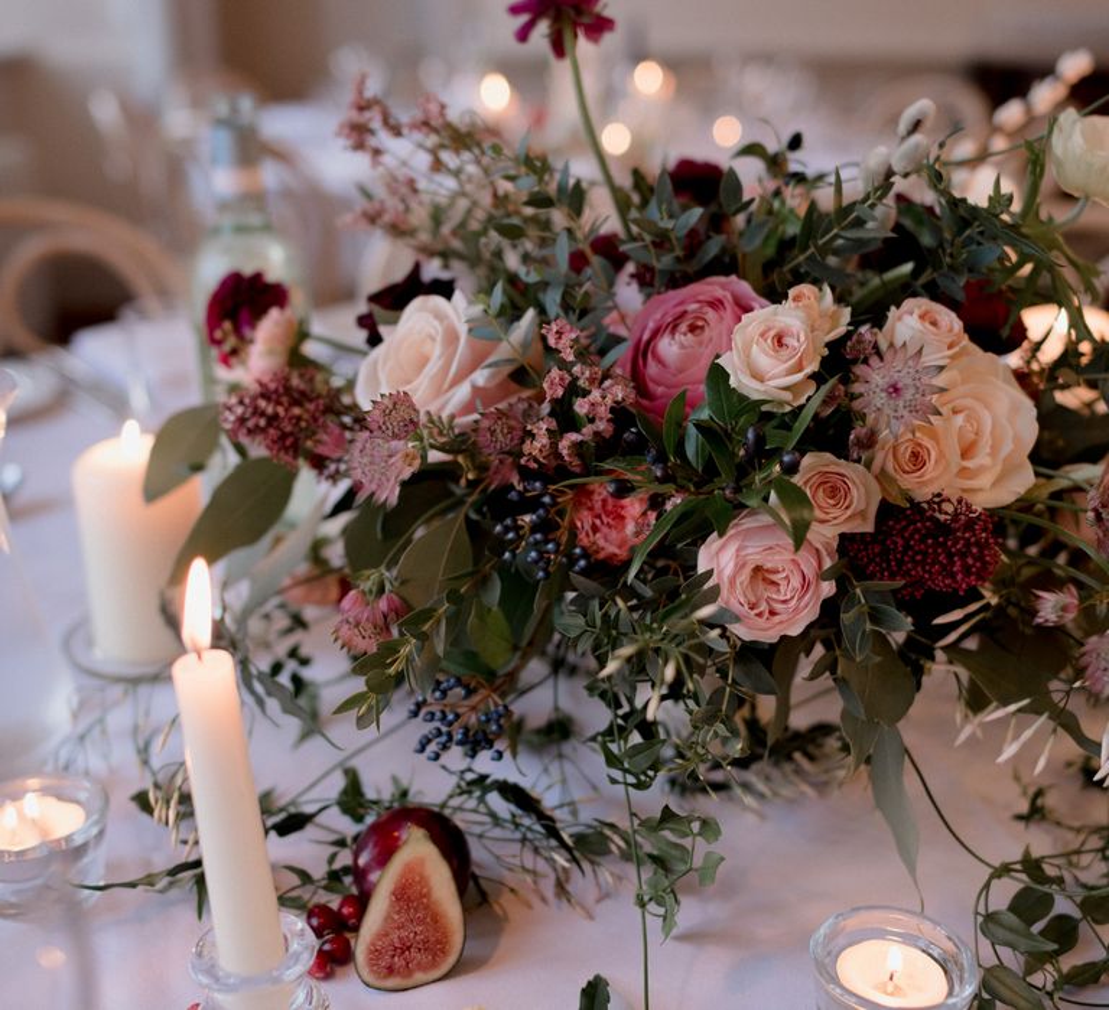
Operator: How far back from the halved fig at (410, 919) is the flower stem at (591, 127) along the optical axis?
1) 1.2 cm
2) 2.6 cm
3) 5.4 cm
4) 11.2 cm
Robot: 4
Operator: For this image, determine the depth of point (435, 422).
1) 40.8 cm
2) 71.2 cm
3) 124.4 cm
4) 23.3 cm
Robot: 2
Operator: How much distance separates the camera from the cream rose at (445, 359)?
1) 73.7 cm
2) 33.7 cm
3) 49.9 cm
Robot: 1
Operator: At what distance from the camera does point (565, 446) appear?
1) 143.8 cm
2) 69.0 cm
3) 299.6 cm
4) 624.2 cm
Robot: 2
Operator: camera to point (299, 843) distance pls
1) 166.9 cm
2) 76.8 cm
3) 362.8 cm
Robot: 2
Operator: How far away does point (472, 427) sit from the point where this was shot?
1) 73.3 cm
2) 42.8 cm
3) 25.0 cm
4) 125.4 cm
Robot: 1
